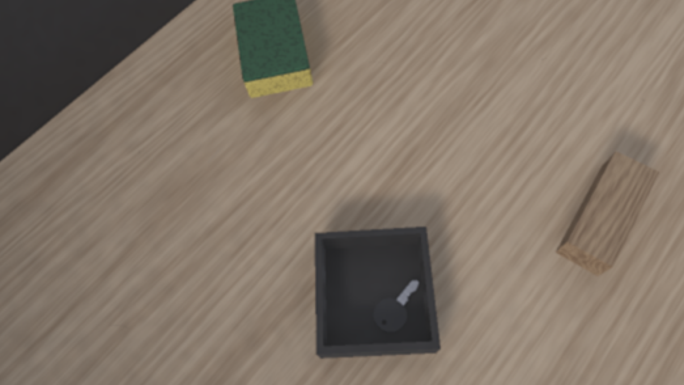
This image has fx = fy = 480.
- Euclidean distance the sponge at (271,45) to the block at (607,214): 34.1 cm
- distance camera to the block at (607,214): 38.9 cm
- the tray at (368,283) camera distance: 40.6 cm
- nearer to lens (the sponge at (271,45) / pixel (504,254)): pixel (504,254)
